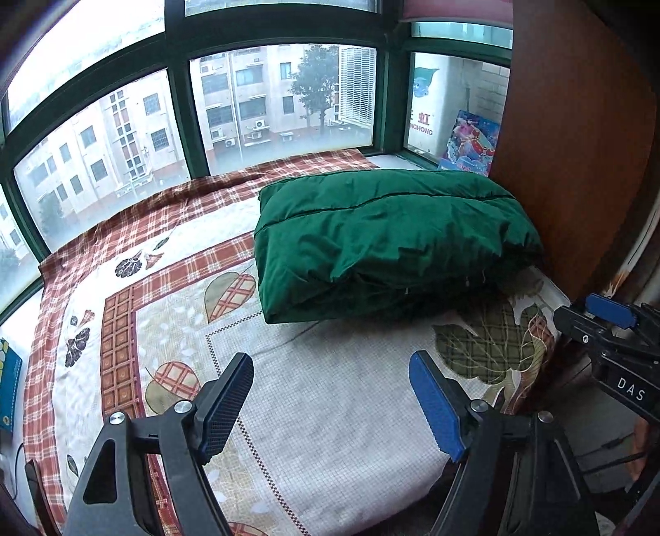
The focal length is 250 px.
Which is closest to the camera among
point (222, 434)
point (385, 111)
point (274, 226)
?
point (222, 434)

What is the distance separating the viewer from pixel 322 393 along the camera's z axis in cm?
26.0

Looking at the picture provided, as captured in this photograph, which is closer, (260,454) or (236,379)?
(236,379)

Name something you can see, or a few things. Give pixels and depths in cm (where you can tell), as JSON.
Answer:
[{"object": "colourful picture book", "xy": [470, 142], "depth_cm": 50.5}, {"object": "patterned sheet", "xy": [173, 297], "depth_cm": 35.8}, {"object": "dark green padded garment", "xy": [383, 243], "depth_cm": 26.4}, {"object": "brown wooden panel", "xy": [578, 144]}]

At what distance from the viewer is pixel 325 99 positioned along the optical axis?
619mm

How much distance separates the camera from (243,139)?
595 millimetres

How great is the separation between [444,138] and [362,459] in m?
1.11

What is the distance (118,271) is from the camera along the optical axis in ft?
1.35

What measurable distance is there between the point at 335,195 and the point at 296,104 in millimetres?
497

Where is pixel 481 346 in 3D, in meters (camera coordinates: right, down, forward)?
(0.197, 0.079, 0.281)

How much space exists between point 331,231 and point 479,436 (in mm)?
248

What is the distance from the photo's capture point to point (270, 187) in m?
0.36

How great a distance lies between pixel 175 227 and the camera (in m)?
0.50

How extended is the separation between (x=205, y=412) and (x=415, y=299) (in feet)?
0.91

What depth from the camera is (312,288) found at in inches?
10.40

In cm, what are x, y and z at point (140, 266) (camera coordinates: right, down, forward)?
(-39.4, -3.9, 41.6)

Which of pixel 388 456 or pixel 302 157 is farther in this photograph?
pixel 302 157

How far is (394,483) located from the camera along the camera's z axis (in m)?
0.18
